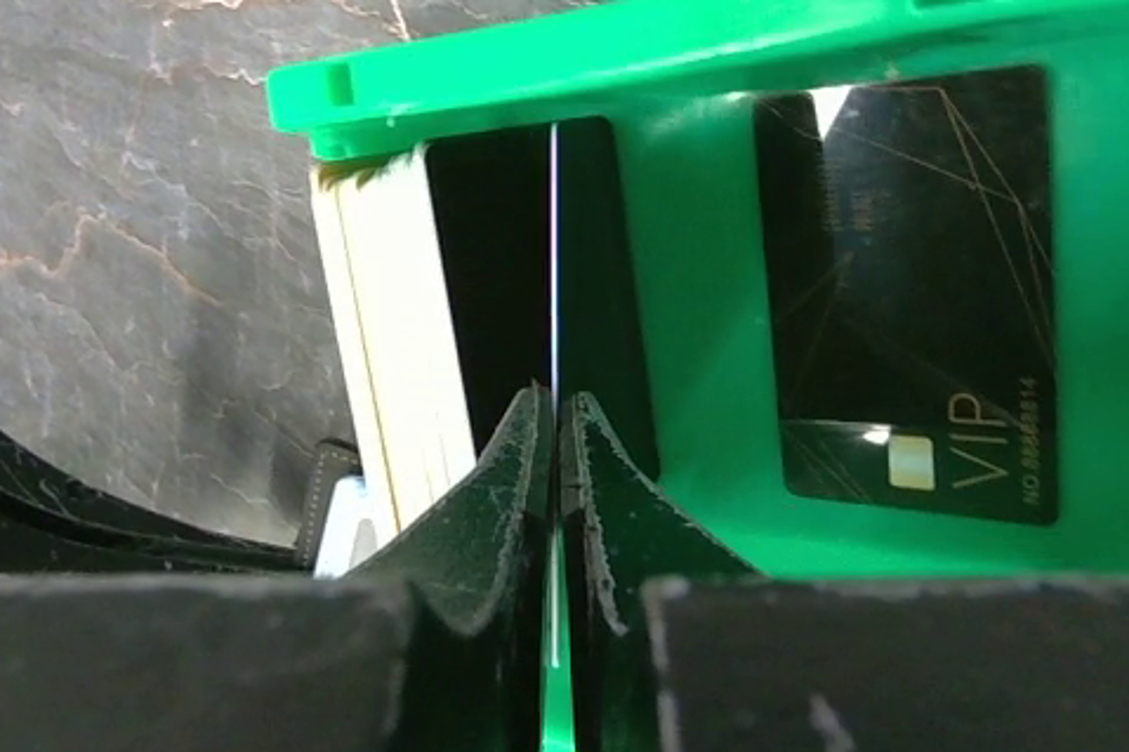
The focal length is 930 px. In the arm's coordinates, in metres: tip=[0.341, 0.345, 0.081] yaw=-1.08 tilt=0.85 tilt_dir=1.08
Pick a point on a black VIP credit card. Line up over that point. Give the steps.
Black VIP credit card: at (906, 298)
Going straight down, the gripper lands at: (712, 325)
Offset right in the picture ≈ 0.041 m
Offset up in the picture ≈ 0.011 m
Picture right, in the arm's axes = (cos(yaw), sin(yaw)) = (cos(-1.08), sin(-1.08)) = (0.471, -0.882)
Picture up, in the arm's axes = (-sin(yaw), cos(yaw)) = (0.882, 0.471)
Move = offset right · picture right + offset up · picture up = 0.041 · (0.471, -0.882) + 0.011 · (0.882, 0.471) = (0.029, -0.031) m
New position = tip + move = (0.341, 0.345) + (0.029, -0.031) = (0.370, 0.314) m
Distance to move = √(0.029² + (-0.031)²) = 0.042 m
Lined up already (within 0.02 m)? 0.042 ≥ 0.02, so no
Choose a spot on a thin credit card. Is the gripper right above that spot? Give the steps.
Thin credit card: at (555, 251)
Going straight down, the gripper lands at: (712, 325)
Offset right in the picture ≈ -0.024 m
Offset up in the picture ≈ 0.019 m
Picture right, in the arm's axes = (cos(yaw), sin(yaw)) = (cos(-1.08), sin(-1.08)) = (0.471, -0.882)
Picture up, in the arm's axes = (-sin(yaw), cos(yaw)) = (0.882, 0.471)
Move = offset right · picture right + offset up · picture up = -0.024 · (0.471, -0.882) + 0.019 · (0.882, 0.471) = (0.005, 0.030) m
New position = tip + move = (0.341, 0.345) + (0.005, 0.030) = (0.346, 0.375) m
Distance to move = √(0.005² + 0.030²) = 0.030 m
Lined up (within 0.02 m)? 0.030 ≥ 0.02, so no
